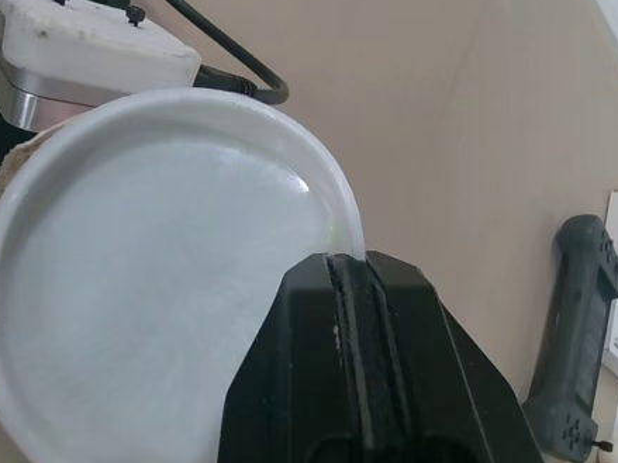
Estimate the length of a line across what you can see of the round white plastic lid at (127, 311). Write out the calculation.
Actual size ≈ 6.7 cm
Opposite edges: (35, 462), (257, 103)
Size in pixels = sqrt((257 - 35)^2 + (462 - 103)^2) = 422 px
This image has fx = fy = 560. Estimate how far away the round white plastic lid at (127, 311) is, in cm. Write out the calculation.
Depth = focal length * actual size / size in pixels = 560 * 6.7 / 422 = 8.9 cm
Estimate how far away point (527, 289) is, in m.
0.457
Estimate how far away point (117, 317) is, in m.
0.094
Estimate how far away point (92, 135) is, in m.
0.088
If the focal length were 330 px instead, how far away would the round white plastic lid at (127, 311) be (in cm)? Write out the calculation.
Depth = focal length * actual size / size in pixels = 330 * 6.7 / 422 = 5.2 cm
